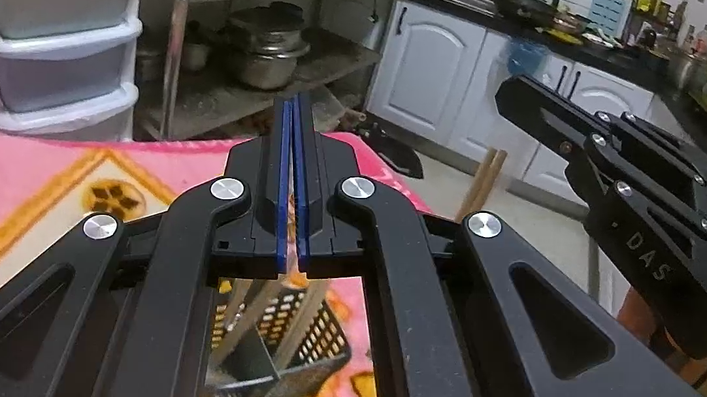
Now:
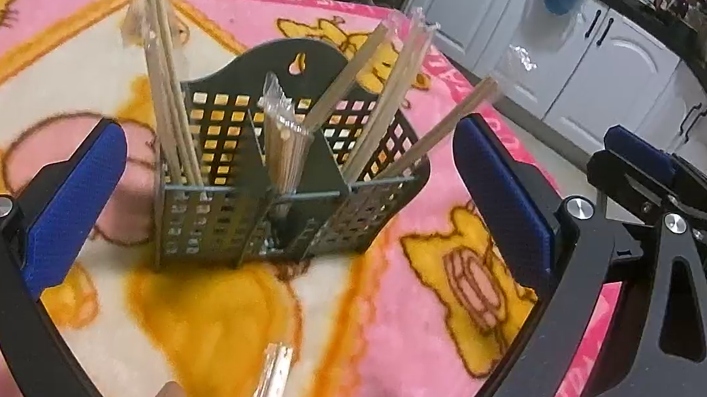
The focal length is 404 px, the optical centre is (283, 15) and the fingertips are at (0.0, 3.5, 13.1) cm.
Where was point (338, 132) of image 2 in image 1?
[270, 329]
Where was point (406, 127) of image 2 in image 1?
[332, 315]
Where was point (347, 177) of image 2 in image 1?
[278, 365]
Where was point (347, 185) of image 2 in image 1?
[278, 373]
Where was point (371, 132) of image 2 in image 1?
[299, 322]
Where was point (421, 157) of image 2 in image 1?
[344, 340]
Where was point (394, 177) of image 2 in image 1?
[320, 360]
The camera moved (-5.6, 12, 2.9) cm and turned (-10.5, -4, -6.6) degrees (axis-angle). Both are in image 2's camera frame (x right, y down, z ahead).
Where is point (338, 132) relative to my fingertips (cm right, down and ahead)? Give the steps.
In image 1: (270, 329)
Lens distortion: too large to triangulate
Depth by eye ≈ 30.5 cm
Right of the camera ≈ 4.3 cm
Down from the camera ≈ 9.2 cm
From the fingertips = (right, down, depth) − fingertips = (4.3, 9.2, 30.5) − (0.0, 3.5, 13.1) = (4.3, 5.7, 17.4) cm
Between the fingers? no
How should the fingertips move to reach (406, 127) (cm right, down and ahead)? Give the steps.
In image 1: (332, 315)
Lens distortion: too large to triangulate
Depth by eye ≈ 27.7 cm
Right of the camera ≈ 9.0 cm
Down from the camera ≈ 8.2 cm
From the fingertips = (right, down, depth) − fingertips = (9.0, 8.2, 27.7) − (0.0, 3.5, 13.1) = (9.0, 4.7, 14.6) cm
Between the fingers? no
